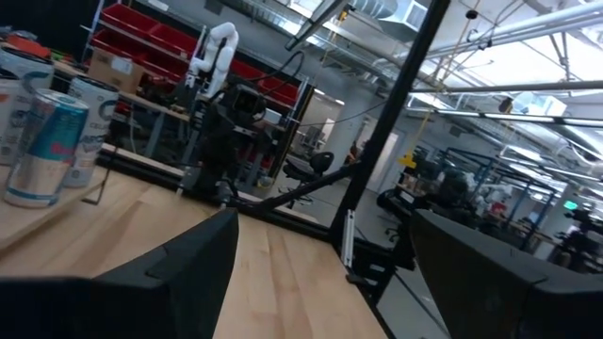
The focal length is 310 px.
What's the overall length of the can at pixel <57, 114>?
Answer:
It's about 138 mm long.
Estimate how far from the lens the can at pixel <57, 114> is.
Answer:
It's 336 mm away.
